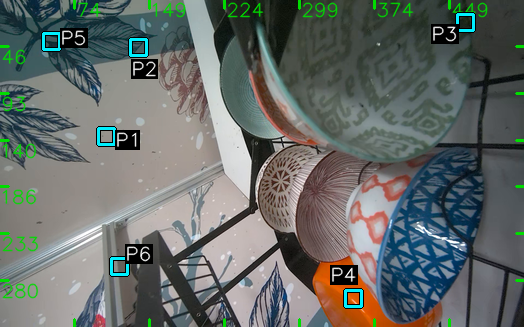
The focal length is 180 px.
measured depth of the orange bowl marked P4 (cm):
17
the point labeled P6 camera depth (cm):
52
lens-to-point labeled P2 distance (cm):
48
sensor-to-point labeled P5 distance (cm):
39
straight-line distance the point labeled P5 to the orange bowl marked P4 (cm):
68
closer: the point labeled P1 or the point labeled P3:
point labeled P3
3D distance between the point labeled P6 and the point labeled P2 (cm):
57
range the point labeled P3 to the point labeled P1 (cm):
69
